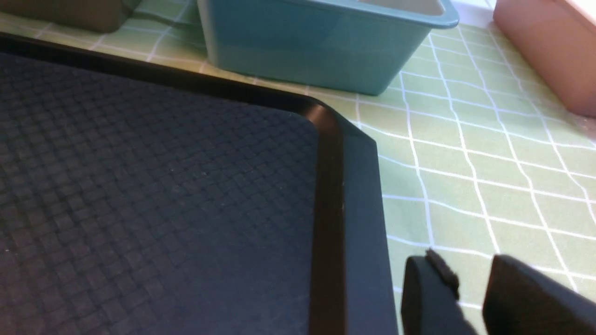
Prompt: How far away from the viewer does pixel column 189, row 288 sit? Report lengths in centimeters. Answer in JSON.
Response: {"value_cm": 22}

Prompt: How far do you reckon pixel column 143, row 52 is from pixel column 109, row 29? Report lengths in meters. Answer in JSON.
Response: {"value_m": 0.04}

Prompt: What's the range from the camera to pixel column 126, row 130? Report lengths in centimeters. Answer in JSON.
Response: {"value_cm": 30}

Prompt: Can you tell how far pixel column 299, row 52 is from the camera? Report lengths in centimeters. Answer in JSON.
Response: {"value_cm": 37}

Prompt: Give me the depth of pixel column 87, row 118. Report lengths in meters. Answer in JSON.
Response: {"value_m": 0.30}

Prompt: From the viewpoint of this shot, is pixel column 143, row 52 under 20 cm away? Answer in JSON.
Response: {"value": false}

